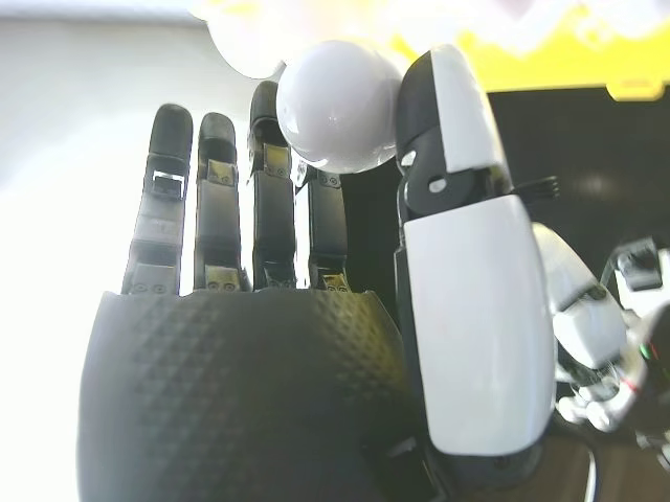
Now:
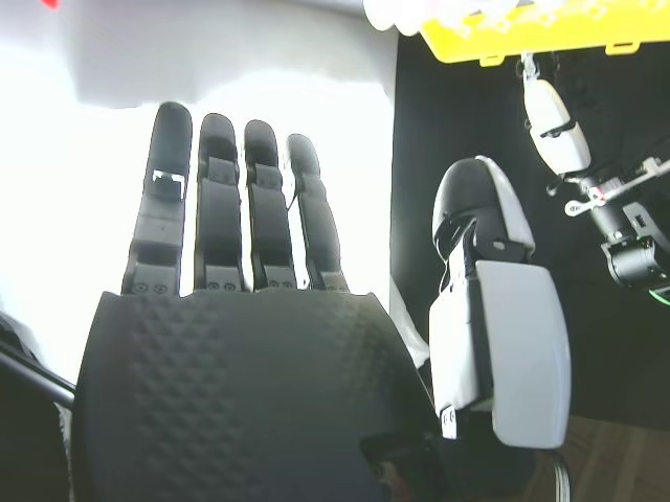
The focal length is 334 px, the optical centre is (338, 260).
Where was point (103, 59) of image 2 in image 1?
out of view
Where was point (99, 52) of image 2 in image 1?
out of view
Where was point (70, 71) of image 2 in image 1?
out of view
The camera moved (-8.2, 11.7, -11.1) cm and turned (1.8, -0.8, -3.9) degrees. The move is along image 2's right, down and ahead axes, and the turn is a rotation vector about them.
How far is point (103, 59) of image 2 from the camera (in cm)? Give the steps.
Match in image 1: out of view, so can't triangulate
Estimated depth ≈ 30.6 cm
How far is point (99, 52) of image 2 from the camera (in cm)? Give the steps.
Match in image 1: out of view, so can't triangulate
Estimated depth ≈ 30.2 cm
